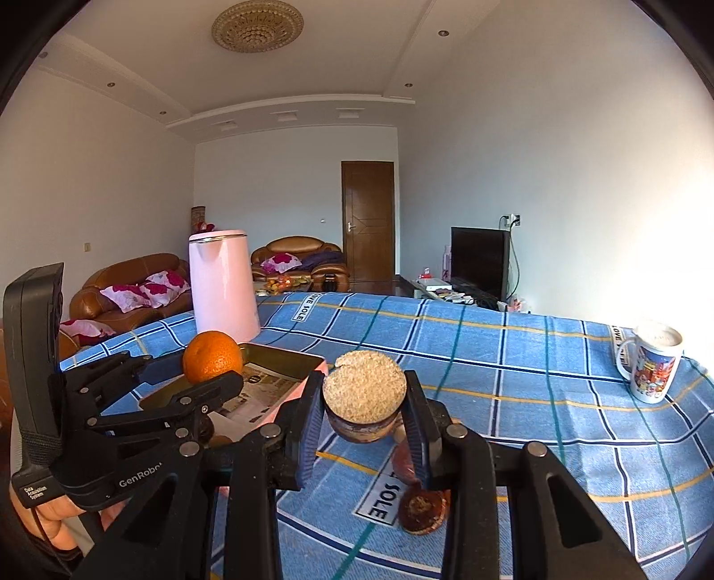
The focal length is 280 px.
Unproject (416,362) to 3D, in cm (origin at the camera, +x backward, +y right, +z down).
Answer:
(-40.5, 8.5, 8.4)

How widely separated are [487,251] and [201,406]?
1811mm

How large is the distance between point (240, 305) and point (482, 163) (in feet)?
6.891

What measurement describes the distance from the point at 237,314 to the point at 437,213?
2807 millimetres

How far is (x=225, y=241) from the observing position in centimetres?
43.6

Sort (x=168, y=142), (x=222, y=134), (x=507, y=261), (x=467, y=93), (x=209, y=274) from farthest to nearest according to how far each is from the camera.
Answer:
1. (x=222, y=134)
2. (x=168, y=142)
3. (x=467, y=93)
4. (x=507, y=261)
5. (x=209, y=274)

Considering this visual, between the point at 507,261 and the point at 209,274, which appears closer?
the point at 209,274

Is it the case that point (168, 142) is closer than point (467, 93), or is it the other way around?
point (467, 93)

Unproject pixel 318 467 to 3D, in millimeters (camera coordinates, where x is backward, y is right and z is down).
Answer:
(-215, -38, 144)

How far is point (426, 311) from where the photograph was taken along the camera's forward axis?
48.4 centimetres

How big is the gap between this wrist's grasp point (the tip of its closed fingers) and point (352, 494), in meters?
0.131

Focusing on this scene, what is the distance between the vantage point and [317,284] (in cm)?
333.8

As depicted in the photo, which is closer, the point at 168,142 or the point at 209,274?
the point at 209,274

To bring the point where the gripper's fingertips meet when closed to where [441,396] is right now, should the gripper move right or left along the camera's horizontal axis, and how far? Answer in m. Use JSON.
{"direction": "right", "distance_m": 0.099}

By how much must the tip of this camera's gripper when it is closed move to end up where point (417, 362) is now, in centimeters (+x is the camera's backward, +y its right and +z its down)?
(-27.6, 8.5, 4.8)

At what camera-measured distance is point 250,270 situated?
0.507 m

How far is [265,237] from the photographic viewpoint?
4.191 metres

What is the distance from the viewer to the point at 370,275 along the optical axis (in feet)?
15.346

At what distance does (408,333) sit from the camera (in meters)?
0.460

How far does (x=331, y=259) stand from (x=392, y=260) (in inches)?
54.42

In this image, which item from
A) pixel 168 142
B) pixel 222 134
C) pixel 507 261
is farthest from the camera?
pixel 222 134

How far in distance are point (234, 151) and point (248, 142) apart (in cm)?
28.2

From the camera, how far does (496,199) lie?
1.696 meters

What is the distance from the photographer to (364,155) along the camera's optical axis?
4.094m

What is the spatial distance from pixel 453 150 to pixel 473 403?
2643mm

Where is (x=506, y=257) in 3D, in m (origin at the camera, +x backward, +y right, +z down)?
(-1.448, 0.866, -0.298)

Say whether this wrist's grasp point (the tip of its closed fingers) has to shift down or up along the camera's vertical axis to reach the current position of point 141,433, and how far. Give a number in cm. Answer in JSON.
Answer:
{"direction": "down", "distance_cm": 2.8}
